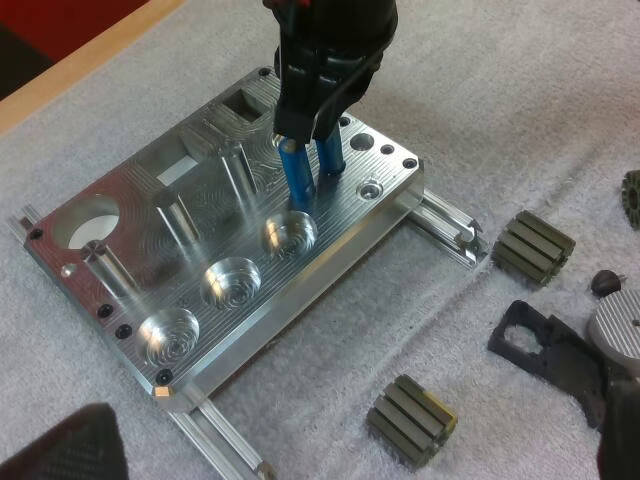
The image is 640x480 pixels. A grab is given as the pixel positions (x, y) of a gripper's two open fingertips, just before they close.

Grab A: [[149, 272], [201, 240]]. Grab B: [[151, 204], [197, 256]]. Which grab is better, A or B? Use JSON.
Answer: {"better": "B", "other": "slips"}

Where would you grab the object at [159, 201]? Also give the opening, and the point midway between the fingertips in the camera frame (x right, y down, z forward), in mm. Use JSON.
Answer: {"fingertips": [[154, 238], [206, 211]], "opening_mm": 38, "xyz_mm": [-101, -18, 406]}

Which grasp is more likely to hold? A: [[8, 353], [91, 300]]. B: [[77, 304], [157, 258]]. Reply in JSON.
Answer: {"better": "B", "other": "misses"}

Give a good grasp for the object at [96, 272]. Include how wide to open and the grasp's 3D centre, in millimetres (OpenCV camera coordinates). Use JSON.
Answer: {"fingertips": [[88, 295], [139, 257]], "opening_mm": 38, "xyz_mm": [-139, 16, 391]}

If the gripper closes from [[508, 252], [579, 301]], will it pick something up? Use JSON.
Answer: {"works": false, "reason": "finger_hits_object"}

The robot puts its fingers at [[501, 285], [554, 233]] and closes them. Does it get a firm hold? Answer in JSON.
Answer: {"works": true}

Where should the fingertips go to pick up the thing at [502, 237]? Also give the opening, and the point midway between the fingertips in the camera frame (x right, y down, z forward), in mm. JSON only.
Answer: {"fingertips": [[512, 208], [546, 314]], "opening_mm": 88, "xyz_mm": [136, 5, 425]}

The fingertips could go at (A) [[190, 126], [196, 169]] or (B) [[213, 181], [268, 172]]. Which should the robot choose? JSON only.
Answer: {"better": "B", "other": "misses"}

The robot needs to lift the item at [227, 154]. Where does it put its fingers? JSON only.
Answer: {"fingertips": [[213, 187], [266, 167]]}

